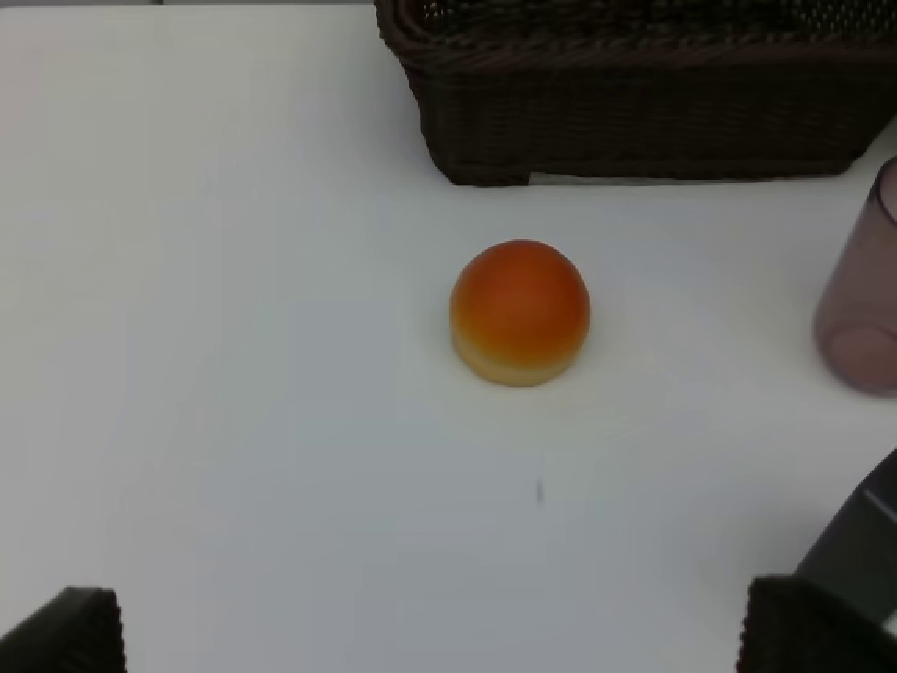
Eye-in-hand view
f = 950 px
### In the real world, how wide is the fruit?
[a] 37 millimetres [b] 12 millimetres [c] 64 millimetres [d] 22 millimetres
c

### Next, the distance between the fruit at (520, 310) and the cup at (858, 299).
[a] 79 millimetres [b] 44 millimetres [c] 262 millimetres [d] 144 millimetres
d

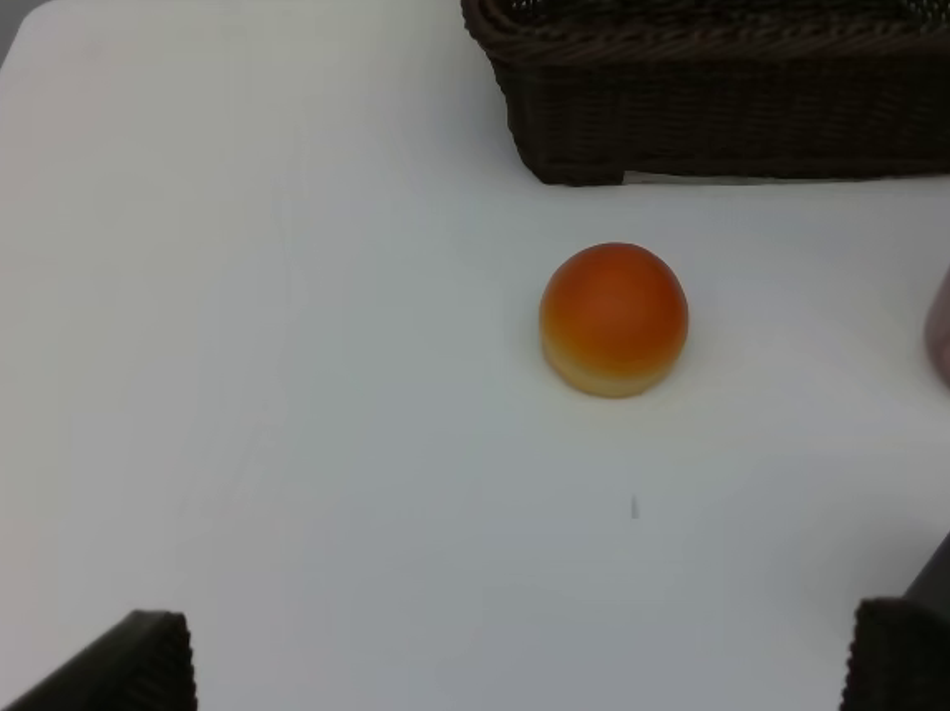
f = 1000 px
### In the real world, how wide is the peach-like fruit?
[a] 386 millimetres [b] 64 millimetres [c] 117 millimetres [d] 212 millimetres
b

